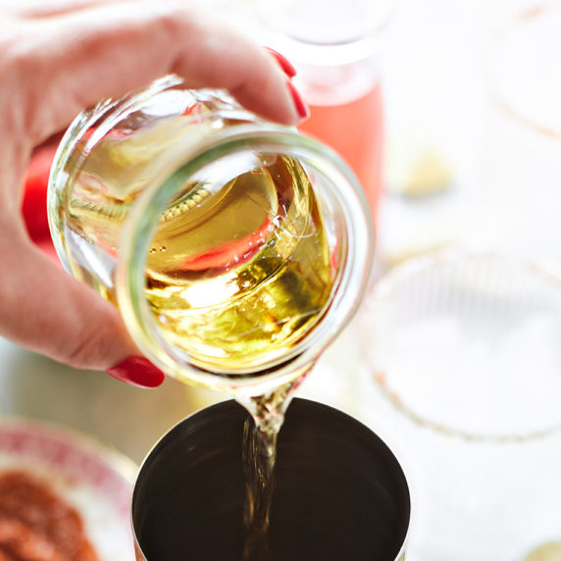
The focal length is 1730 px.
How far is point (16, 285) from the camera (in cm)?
46.4
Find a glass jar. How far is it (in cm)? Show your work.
Position in the image: (211, 235)
Endpoints: (72, 127), (338, 331)
Size in pixels = √((338 − 72)² + (331 − 127)²) = 335 px
True size ≈ 9.2 cm
Depth = focal length × true size ÷ size in pixels = 1730 × 9.2 ÷ 335 = 47.5 cm
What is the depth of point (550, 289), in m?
0.652
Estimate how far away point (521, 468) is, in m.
0.605
